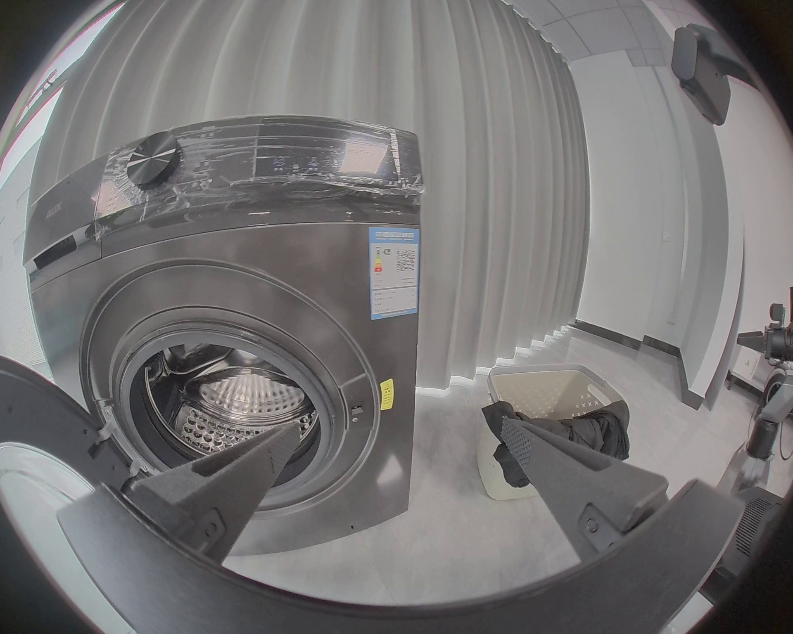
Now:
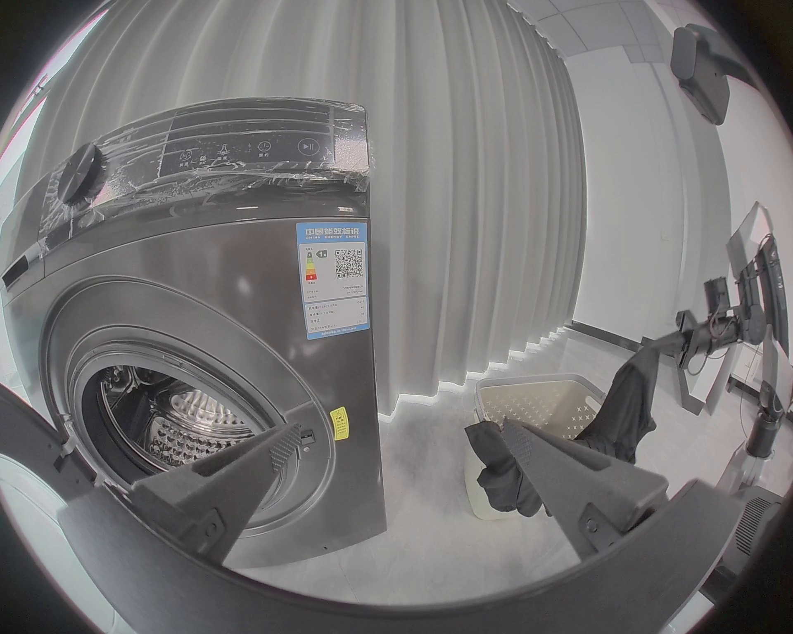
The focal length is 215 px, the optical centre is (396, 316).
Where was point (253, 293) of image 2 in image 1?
[331, 279]
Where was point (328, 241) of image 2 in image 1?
[391, 242]
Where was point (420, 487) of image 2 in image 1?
[436, 470]
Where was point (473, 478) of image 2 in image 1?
[487, 458]
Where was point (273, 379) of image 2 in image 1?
[338, 354]
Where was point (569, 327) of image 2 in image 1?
[573, 325]
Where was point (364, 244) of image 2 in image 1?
[416, 245]
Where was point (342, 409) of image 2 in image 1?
[390, 381]
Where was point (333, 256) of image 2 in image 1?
[394, 254]
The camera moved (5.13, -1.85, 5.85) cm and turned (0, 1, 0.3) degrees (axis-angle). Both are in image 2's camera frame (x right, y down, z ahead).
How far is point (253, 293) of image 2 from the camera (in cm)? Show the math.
Same point in image 1: (331, 279)
Lens distortion: too large to triangulate
Estimated depth ~ 16.5 cm
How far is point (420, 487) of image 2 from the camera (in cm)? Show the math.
Same point in image 1: (436, 470)
Lens distortion: too large to triangulate
Estimated depth ~ 55.6 cm
